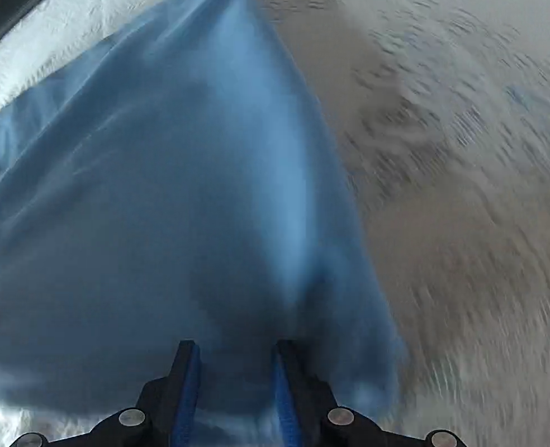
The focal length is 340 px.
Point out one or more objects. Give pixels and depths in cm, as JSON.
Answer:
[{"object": "shorts", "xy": [143, 193], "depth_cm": 16.2}]

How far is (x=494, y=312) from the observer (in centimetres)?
11.5

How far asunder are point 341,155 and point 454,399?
119 mm

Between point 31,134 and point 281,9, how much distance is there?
8.12 inches

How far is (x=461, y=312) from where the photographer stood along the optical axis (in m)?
0.119

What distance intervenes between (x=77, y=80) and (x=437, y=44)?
0.261 meters

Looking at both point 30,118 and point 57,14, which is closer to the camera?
point 30,118

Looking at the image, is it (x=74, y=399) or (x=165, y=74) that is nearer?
(x=74, y=399)

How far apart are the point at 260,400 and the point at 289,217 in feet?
0.229

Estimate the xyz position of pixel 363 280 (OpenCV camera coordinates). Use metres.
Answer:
(0.031, 0.020, 0.118)

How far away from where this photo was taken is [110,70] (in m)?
0.197

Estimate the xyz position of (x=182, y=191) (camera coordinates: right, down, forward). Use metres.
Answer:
(-0.043, -0.015, 0.157)

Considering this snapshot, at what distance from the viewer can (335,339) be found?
0.371 ft

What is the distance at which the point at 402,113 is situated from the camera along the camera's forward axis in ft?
0.536

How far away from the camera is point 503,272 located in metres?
0.120

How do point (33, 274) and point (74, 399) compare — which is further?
point (33, 274)

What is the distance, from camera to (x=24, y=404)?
0.138 meters

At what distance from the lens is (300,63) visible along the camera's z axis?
191 millimetres
